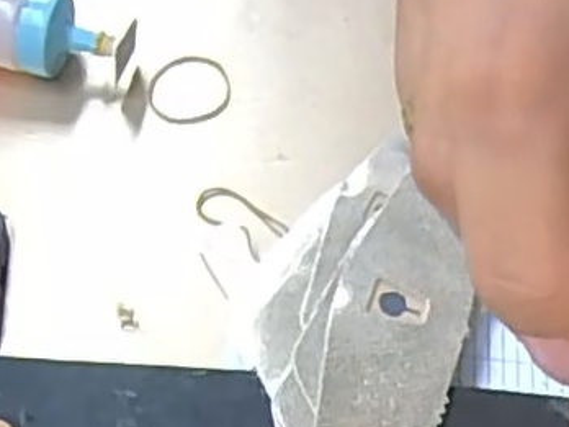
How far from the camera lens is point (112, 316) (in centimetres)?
45.8

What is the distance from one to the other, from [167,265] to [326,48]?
0.517ft

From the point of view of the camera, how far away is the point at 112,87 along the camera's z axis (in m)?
0.540

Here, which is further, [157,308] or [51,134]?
[51,134]

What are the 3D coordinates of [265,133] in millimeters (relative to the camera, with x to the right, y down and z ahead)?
(-10, -40, 521)

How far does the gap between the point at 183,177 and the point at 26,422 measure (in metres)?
0.150

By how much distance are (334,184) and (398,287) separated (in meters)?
0.081

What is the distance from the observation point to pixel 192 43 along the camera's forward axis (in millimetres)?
556

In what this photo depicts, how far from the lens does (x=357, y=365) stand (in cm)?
40.7

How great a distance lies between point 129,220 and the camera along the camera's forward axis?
0.493 metres

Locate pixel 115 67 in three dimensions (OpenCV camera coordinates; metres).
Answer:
(-0.087, -0.075, 0.538)

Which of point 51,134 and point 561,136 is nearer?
point 561,136

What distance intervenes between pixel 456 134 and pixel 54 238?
14.77 inches

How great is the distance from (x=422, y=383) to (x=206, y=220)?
137 millimetres

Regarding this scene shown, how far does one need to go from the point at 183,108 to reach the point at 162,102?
12 millimetres

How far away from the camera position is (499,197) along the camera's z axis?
13.2 cm

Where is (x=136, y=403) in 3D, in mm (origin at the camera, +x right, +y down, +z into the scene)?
(-58, 75, 408)

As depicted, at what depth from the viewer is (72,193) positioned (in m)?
0.502

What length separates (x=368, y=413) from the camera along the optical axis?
397 mm

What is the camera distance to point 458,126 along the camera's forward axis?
5.15 inches

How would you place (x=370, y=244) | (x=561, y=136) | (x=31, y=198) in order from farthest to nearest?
(x=31, y=198)
(x=370, y=244)
(x=561, y=136)

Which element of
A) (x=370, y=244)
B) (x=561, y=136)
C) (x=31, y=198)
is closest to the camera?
(x=561, y=136)

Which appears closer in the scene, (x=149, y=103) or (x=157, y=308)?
(x=157, y=308)
